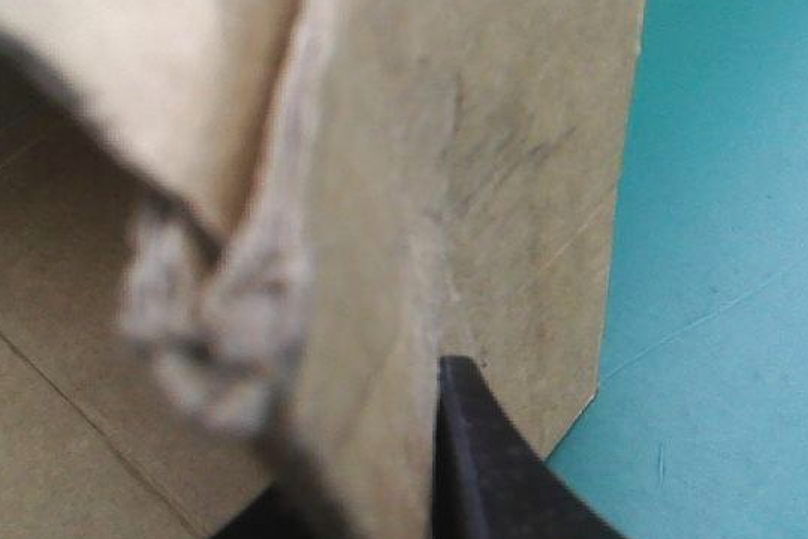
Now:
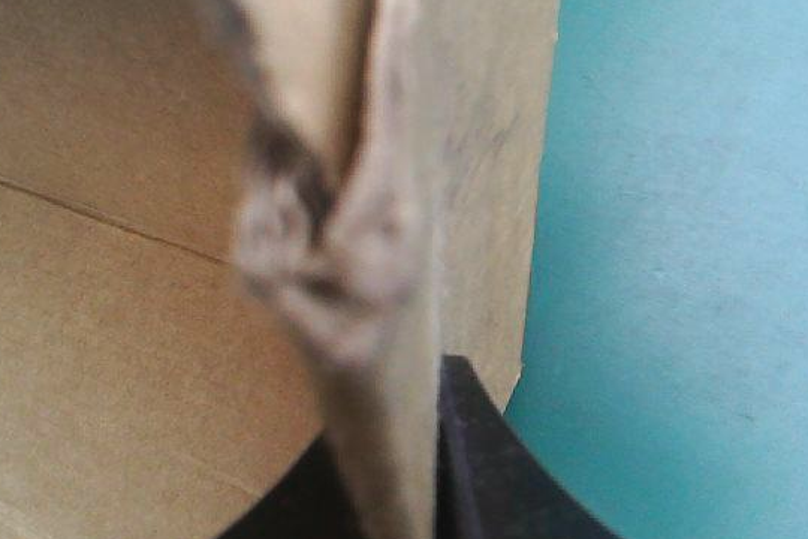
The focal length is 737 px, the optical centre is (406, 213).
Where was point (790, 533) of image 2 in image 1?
out of view
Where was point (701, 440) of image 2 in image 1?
out of view
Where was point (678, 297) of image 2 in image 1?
hidden
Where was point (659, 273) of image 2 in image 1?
hidden
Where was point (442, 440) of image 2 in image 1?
on the gripper
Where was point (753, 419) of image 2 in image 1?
out of view
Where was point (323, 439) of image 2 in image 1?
on the gripper
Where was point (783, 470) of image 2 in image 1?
out of view
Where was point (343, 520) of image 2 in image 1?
on the gripper
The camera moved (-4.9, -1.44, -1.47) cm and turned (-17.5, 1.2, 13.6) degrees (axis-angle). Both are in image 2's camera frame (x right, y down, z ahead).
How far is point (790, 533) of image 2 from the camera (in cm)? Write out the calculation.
Same point in image 1: out of view, so can't triangulate
Depth ≈ 20.9 cm
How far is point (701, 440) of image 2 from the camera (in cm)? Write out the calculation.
Same point in image 1: out of view, so can't triangulate
Depth ≈ 22.0 cm
